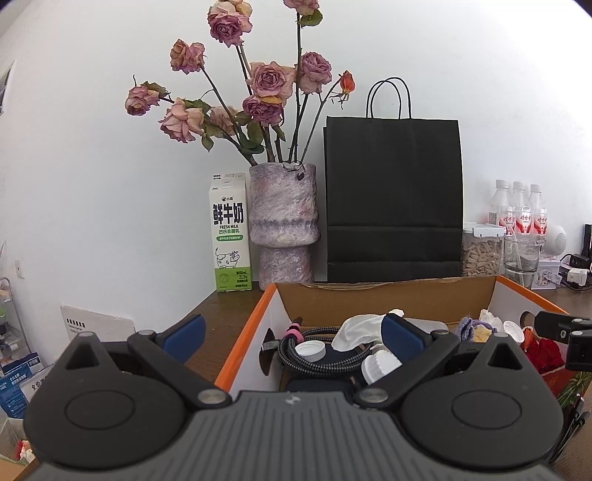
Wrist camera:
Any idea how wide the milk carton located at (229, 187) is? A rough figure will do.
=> around 7 cm
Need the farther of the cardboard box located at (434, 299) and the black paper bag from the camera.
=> the black paper bag
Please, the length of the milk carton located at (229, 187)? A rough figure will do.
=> around 23 cm
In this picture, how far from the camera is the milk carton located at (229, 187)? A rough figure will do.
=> around 51 cm
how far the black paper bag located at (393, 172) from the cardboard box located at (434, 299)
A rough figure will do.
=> around 23 cm
